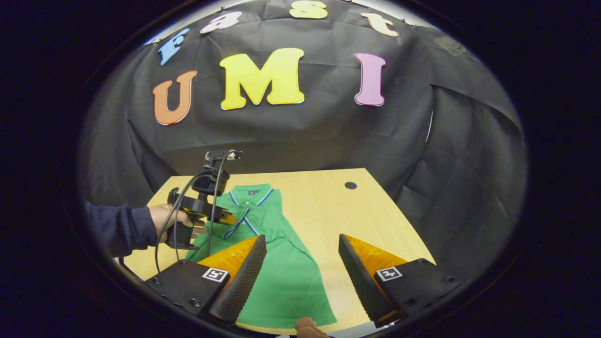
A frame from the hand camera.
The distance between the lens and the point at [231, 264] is 0.081 meters.
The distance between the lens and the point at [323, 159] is 0.711 meters.
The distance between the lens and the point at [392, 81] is 0.478 meters.
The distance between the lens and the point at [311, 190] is 0.599 meters.
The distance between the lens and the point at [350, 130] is 0.629 meters.
